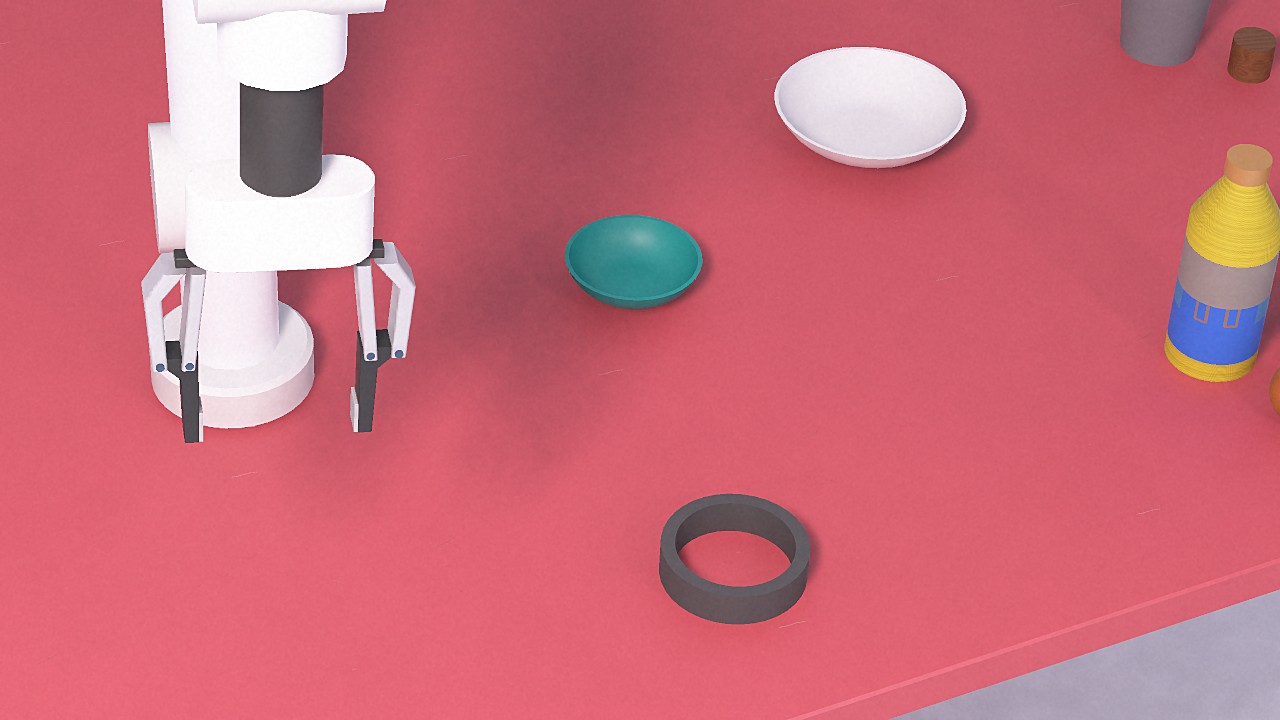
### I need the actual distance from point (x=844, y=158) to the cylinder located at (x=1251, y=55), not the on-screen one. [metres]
0.35 m

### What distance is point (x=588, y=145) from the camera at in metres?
2.41 m

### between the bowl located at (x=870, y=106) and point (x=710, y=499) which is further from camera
the bowl located at (x=870, y=106)

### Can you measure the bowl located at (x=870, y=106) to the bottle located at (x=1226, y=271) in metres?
0.38 m

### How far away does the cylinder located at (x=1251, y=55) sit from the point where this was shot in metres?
2.49 m

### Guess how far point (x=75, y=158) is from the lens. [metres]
2.37 m

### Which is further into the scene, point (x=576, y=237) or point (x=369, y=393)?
point (x=576, y=237)

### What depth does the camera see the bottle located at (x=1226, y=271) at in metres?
2.18 m

